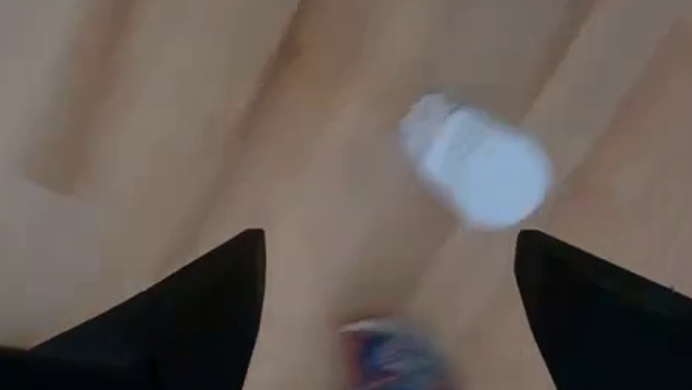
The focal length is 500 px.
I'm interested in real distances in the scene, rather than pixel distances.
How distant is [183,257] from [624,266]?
0.906 ft

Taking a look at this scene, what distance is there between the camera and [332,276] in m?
0.303

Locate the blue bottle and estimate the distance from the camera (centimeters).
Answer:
[395, 369], 27.4 centimeters

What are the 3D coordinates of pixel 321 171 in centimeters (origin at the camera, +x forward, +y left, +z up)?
(27.9, 1.4, 1.4)

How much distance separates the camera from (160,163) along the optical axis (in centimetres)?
26.7

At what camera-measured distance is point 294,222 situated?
28.8cm

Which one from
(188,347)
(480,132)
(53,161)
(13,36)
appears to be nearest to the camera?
(188,347)

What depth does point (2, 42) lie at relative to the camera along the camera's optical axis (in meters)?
0.238

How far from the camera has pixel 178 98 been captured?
0.841ft

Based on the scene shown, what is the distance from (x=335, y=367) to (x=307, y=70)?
188 mm

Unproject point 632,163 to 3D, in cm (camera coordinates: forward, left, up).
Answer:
(29.9, -17.3, 1.9)

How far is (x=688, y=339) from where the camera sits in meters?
0.062

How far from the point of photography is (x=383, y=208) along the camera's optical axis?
0.954ft

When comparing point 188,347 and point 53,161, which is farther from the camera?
point 53,161

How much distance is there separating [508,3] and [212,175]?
182 millimetres

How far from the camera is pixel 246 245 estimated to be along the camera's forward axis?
0.096 metres

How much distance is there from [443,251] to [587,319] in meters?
0.225

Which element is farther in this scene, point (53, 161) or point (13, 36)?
point (53, 161)
